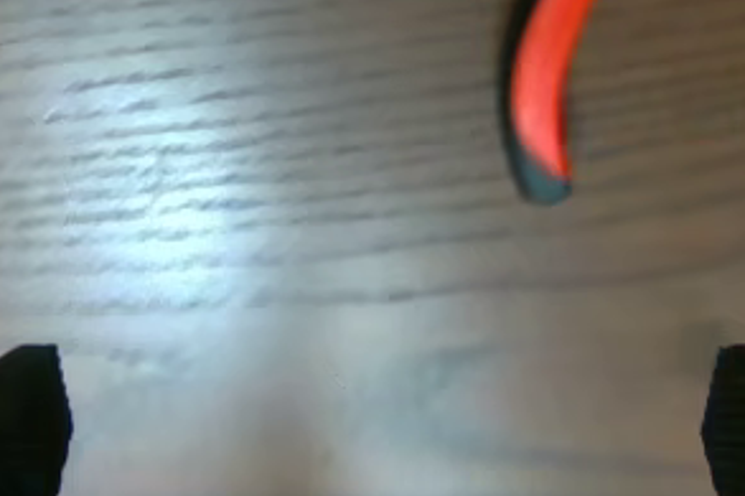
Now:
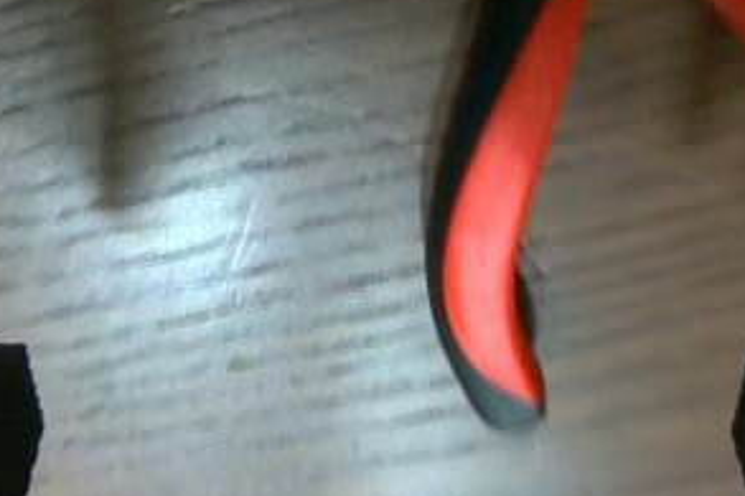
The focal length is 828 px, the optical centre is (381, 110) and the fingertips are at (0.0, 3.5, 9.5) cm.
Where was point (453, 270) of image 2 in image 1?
[524, 71]
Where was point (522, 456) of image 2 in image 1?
[542, 242]
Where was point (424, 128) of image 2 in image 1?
out of view
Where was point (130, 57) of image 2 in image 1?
out of view
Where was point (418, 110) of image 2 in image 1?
out of view
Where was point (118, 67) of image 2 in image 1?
out of view
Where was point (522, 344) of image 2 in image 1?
[560, 140]
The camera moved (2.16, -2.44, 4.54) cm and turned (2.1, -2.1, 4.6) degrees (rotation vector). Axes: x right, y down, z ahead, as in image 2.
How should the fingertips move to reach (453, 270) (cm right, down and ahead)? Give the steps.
In image 1: (524, 71)
Lens distortion: small
Without the rotation = (524, 71) rotated by (-2.1, 2.1, -4.6) degrees = (553, 89)
Shift in y = 89 − 270 = -181 px
Pixels from centre = 89 − 110 = -21 px
Depth = (focal length × move down − pixels from centre × move ahead) ÷ shift = (828 × (-2.44) − (-21) × 4.54) ÷ (-181) = (-2020.32 − (-95.34)) ÷ (-181) = -1924.98 ÷ (-181) = 10.6 cm
Right of the camera = (x − centre x) × depth ÷ focal length = (453 − 381) × 10.6 ÷ 828 = 0.9 cm
Down from the camera = (y − centre y) × depth ÷ focal length = (270 − 110) × 10.6 ÷ 828 = 2.0 cm
Offset = (right, down, depth) − fingertips = (0.9, 2.0, 10.6) − (0.0, 3.5, 9.5) = (0.9, -1.5, 1.1) cm
If I closed now, would that point be between the fingertips? no
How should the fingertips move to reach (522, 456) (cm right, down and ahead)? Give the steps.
In image 1: (542, 242)
Lens distortion: small
Without the rotation = (542, 242) rotated by (-2.1, 2.1, -4.6) degrees = (586, 260)
Shift in y = 260 − 456 = -196 px
Pixels from centre = 260 − 110 = 150 px
Depth = (focal length × move down − pixels from centre × move ahead) ÷ shift = (828 × (-2.44) − 150 × 4.54) ÷ (-196) = (-2020.32 − 681) ÷ (-196) = -2701.32 ÷ (-196) = 13.8 cm
Right of the camera = (x − centre x) × depth ÷ focal length = (522 − 381) × 13.8 ÷ 828 = 2.4 cm
Down from the camera = (y − centre y) × depth ÷ focal length = (456 − 110) × 13.8 ÷ 828 = 5.8 cm
Offset = (right, down, depth) − fingertips = (2.4, 5.8, 13.8) − (0.0, 3.5, 9.5) = (2.4, 2.3, 4.3) cm
If I closed now, would that point be between the fingertips? no
